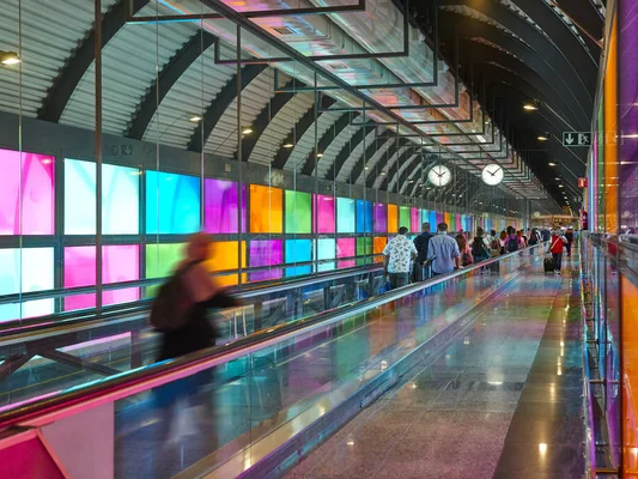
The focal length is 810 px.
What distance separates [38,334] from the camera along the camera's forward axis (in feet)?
20.9

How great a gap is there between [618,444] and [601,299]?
238 centimetres

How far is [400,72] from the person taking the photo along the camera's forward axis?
1317cm

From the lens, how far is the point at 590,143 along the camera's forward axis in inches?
688

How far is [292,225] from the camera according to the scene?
14.3 meters

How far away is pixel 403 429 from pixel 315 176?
8.94 m

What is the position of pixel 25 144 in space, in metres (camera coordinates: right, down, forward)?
(-2.56, -0.83, 7.12)

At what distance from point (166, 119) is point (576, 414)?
5666 mm

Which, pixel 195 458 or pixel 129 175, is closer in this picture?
pixel 195 458

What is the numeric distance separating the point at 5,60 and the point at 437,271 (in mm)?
10011

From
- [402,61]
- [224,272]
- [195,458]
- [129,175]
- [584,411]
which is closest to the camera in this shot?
[195,458]

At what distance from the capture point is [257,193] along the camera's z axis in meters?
12.8

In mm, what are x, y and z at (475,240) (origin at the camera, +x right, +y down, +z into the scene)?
(4544, 17, 23420)

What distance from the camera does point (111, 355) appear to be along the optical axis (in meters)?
7.11

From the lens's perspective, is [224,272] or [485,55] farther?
[485,55]

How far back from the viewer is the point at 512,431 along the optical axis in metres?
6.10

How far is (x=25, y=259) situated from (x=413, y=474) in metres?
3.85

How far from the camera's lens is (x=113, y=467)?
3166 mm

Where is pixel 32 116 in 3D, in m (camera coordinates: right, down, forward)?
(-2.55, -1.09, 7.27)

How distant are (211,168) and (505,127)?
86.4 ft

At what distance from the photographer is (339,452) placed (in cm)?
560

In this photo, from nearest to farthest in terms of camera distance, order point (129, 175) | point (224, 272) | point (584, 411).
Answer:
point (584, 411) < point (129, 175) < point (224, 272)

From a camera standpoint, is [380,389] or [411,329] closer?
[380,389]
